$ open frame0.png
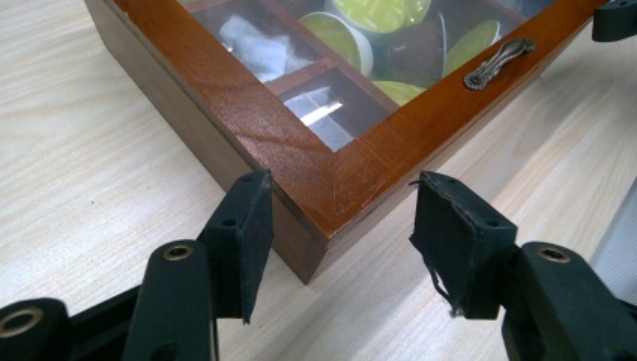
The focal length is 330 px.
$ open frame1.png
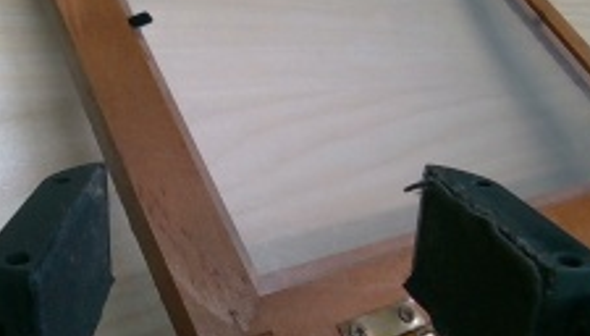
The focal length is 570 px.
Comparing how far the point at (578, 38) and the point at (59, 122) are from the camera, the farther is the point at (578, 38).
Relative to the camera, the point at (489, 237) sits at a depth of 8.4 cm.
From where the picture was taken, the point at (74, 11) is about 13.8 cm away.
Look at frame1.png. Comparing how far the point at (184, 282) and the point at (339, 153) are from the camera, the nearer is the point at (184, 282).
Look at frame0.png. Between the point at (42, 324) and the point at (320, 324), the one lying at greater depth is the point at (320, 324).
